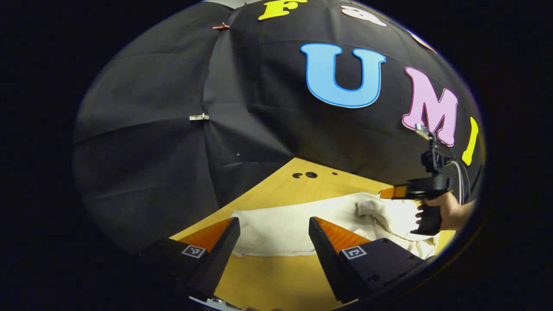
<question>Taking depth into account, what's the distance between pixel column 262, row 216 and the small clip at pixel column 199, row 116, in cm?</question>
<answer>55.1</answer>
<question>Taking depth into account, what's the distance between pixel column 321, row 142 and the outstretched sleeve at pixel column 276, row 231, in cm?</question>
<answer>45.6</answer>
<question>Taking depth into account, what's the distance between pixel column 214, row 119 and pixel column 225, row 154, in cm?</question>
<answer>20.3</answer>
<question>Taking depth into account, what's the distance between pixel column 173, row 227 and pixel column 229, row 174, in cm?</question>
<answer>46.3</answer>
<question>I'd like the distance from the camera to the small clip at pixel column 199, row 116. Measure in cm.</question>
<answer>54.4</answer>
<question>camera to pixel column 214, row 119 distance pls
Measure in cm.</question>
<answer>58.3</answer>
